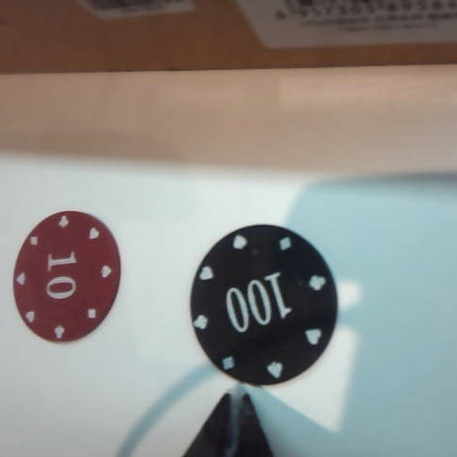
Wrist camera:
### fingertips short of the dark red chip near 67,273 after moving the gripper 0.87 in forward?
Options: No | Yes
Yes

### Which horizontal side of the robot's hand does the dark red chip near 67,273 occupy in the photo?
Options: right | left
left

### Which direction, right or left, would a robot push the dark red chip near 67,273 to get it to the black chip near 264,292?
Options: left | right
right

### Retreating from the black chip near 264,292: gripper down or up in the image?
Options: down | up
down

